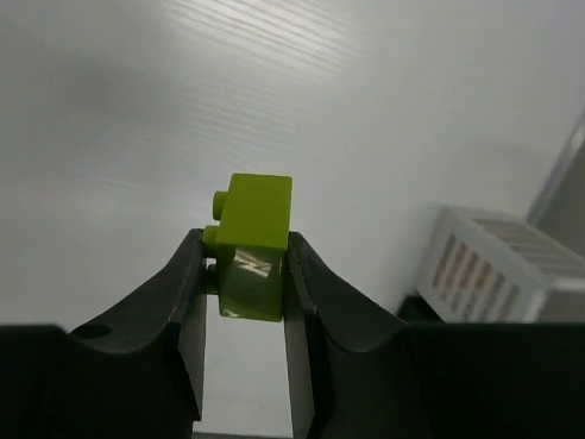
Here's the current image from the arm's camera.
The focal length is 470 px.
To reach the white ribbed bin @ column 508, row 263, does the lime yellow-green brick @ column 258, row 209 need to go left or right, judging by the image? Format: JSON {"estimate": "right"}
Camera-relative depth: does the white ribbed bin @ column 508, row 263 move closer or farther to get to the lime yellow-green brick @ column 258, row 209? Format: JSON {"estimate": "closer"}
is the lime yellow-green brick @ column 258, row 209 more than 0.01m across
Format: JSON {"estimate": true}
